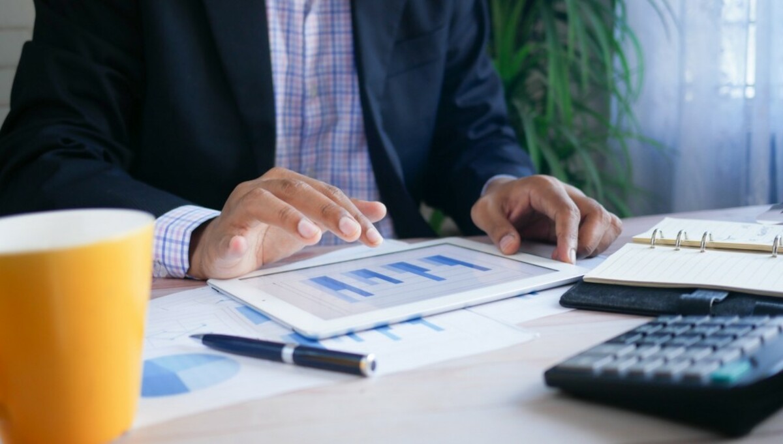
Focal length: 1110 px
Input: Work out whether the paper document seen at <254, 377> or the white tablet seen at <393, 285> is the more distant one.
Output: The white tablet.
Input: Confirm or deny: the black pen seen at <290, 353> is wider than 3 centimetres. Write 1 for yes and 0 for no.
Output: 0
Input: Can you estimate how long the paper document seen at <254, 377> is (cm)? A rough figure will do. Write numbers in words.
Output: Twenty-seven centimetres.
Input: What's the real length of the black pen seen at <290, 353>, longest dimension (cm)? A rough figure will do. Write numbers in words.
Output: Thirteen centimetres.
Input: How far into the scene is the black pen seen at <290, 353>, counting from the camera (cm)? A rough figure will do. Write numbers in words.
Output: Seventy-four centimetres.
